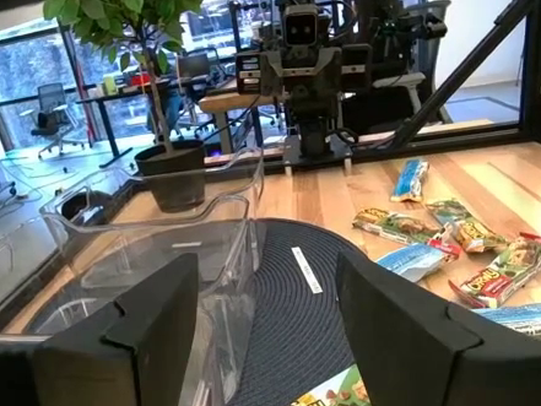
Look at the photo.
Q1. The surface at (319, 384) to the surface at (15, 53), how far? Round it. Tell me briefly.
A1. Straight line: 5.47 m.

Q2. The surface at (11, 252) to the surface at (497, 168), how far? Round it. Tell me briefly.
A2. Straight line: 0.67 m.

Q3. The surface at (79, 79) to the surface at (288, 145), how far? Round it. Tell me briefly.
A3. Straight line: 4.57 m.

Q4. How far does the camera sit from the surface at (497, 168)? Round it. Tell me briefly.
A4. 0.63 m from the camera.

